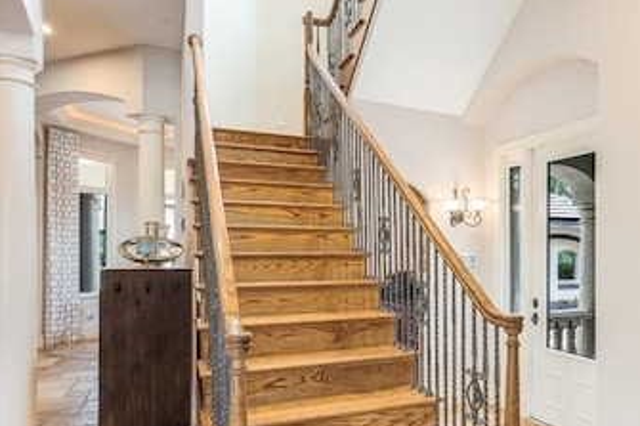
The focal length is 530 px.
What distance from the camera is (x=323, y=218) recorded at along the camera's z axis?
13.0ft

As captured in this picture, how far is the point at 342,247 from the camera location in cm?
370

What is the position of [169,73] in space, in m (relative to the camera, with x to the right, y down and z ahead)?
(-1.58, -1.49, 6.15)

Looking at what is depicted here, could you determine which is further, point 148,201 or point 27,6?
point 148,201

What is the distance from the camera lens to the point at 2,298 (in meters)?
3.99

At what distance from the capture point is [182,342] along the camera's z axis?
3.10 m

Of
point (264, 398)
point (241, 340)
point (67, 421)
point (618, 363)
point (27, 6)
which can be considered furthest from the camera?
point (67, 421)

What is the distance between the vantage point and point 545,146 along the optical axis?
4343 mm

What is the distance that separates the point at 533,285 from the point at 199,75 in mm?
3127

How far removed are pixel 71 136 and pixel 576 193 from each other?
7441 millimetres

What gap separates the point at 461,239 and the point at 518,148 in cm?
100

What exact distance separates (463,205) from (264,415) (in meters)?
3.12

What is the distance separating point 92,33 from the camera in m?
5.80

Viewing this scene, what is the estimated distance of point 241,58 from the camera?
5672 mm

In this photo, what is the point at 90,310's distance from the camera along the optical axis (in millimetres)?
8973

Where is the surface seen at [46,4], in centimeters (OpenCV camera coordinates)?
(-236, -181, 521)

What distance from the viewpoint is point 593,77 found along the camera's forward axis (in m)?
3.82

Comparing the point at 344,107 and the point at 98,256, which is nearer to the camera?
the point at 344,107

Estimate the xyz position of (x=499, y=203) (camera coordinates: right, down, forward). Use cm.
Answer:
(172, -8, 481)

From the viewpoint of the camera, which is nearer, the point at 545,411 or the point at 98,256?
the point at 545,411

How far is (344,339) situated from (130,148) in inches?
306

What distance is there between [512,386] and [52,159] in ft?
26.1

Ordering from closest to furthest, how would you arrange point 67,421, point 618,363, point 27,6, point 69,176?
point 618,363 → point 27,6 → point 67,421 → point 69,176
